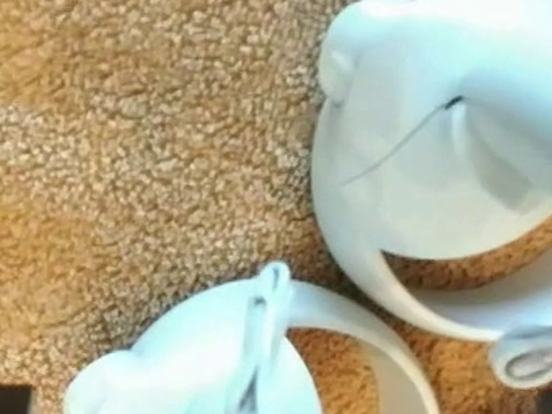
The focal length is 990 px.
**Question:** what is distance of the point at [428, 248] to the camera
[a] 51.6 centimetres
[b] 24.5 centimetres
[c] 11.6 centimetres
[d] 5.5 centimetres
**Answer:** [b]

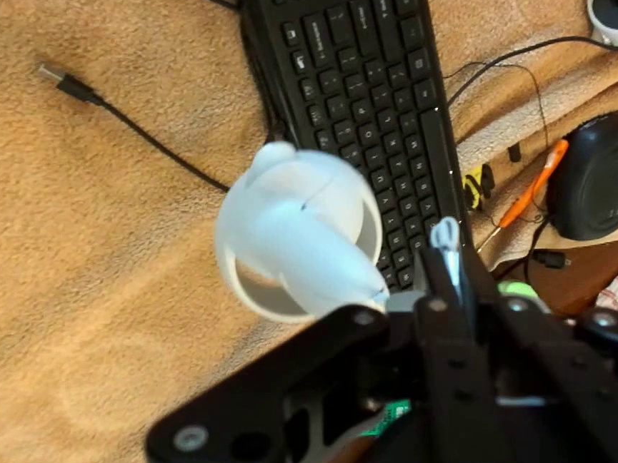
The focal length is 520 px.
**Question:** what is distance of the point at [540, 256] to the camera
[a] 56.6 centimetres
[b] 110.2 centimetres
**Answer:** [a]

